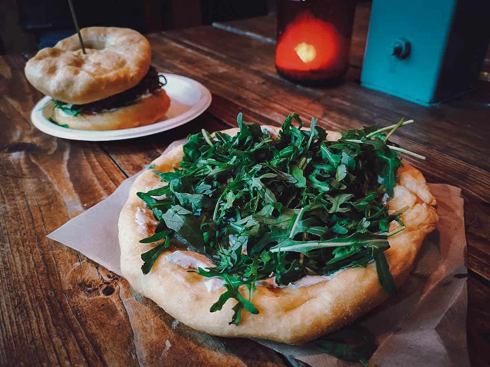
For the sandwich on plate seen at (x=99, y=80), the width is 0.159 meters.
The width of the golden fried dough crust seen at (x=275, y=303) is 0.199 meters.
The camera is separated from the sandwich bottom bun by 0.599 meters.
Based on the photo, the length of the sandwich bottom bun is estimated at 0.139 meters.
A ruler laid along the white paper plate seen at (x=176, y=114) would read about 0.199 meters.
